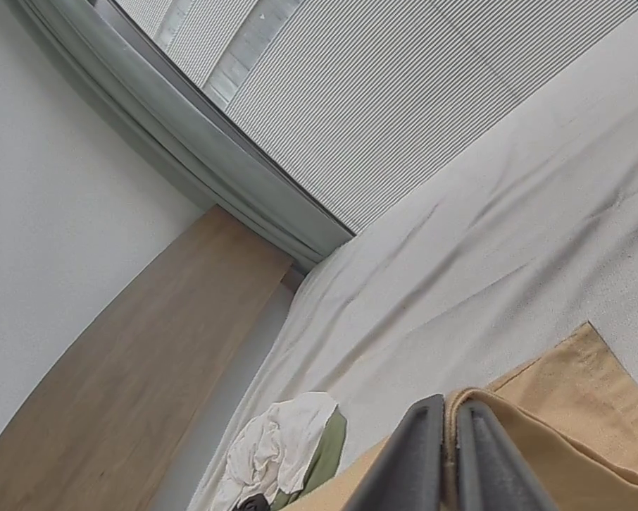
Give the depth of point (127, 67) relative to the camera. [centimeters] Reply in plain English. The distance between the lens and point (127, 67) is 125.0 centimeters.
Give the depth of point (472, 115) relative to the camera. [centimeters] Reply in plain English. The distance between the lens and point (472, 115) is 104.5 centimeters.
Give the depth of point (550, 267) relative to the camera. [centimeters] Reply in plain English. The distance between the lens and point (550, 267) is 36.1 centimeters.
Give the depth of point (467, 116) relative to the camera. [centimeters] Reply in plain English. The distance between the lens and point (467, 116) is 105.2 centimeters.
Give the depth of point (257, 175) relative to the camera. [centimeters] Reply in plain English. The distance between the lens and point (257, 175) is 136.3 centimeters.
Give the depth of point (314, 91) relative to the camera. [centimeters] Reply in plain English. The distance between the lens and point (314, 91) is 123.3 centimeters.
